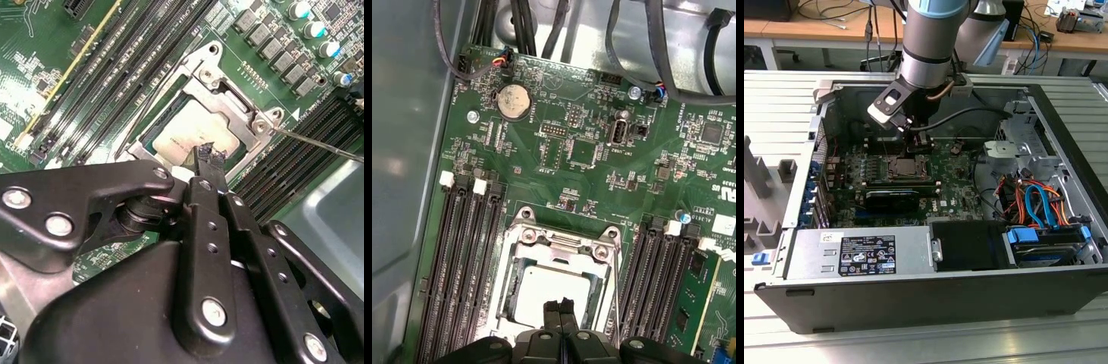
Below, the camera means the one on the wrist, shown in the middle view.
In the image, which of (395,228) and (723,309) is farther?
(723,309)

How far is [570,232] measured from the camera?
18.9 centimetres

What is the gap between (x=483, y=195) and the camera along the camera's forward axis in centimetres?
17.5

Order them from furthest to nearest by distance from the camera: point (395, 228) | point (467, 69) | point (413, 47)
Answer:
point (467, 69), point (395, 228), point (413, 47)

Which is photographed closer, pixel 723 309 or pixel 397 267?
pixel 397 267

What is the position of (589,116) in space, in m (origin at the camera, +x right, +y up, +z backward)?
(0.021, 0.040, -0.187)

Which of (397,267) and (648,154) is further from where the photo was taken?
(648,154)

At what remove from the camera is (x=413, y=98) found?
5.75 inches

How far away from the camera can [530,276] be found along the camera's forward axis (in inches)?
7.25

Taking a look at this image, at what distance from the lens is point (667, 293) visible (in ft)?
0.625

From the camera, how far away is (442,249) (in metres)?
0.189

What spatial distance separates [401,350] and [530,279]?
0.350 feet

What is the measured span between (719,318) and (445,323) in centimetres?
17.9

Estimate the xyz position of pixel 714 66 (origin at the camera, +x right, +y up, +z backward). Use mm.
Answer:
(98, 70, -189)

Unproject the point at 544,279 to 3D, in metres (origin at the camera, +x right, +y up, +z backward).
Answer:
(-0.006, -0.061, -0.184)

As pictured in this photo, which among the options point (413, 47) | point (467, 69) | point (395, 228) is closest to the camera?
point (413, 47)

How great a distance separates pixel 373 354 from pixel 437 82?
0.537 ft

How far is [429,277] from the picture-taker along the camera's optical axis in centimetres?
19.0

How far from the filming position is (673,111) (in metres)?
0.188

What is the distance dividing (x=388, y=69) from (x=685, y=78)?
0.173 metres

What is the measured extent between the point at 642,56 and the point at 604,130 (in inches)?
2.26

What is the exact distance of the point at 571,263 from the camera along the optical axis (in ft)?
0.609

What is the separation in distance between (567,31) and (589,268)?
0.501 ft
